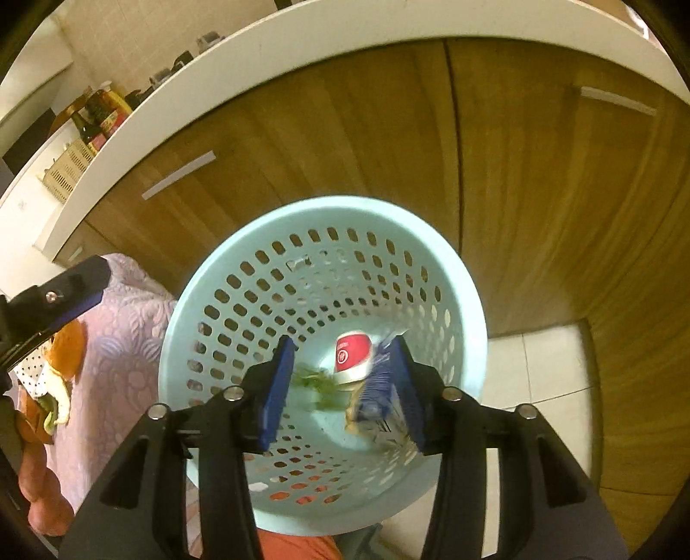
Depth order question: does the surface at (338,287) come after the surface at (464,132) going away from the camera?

Yes.

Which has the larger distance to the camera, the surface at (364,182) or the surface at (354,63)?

The surface at (364,182).

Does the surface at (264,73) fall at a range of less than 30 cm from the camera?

Yes.

